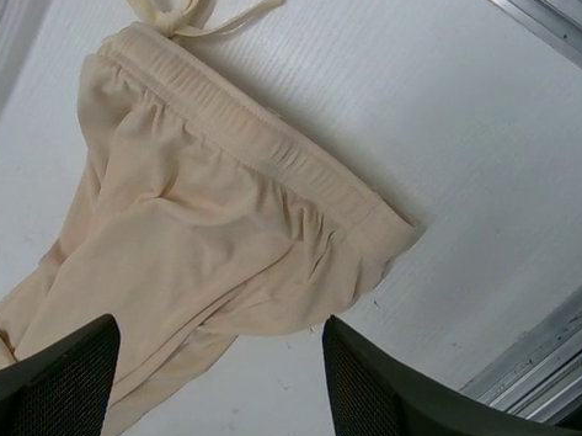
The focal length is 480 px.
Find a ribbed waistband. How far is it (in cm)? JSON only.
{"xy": [220, 110], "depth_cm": 27.3}
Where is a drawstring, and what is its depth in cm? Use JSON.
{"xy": [171, 24], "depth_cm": 31.3}
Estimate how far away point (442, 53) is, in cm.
28.4
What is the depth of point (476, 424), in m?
0.069
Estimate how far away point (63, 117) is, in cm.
37.4
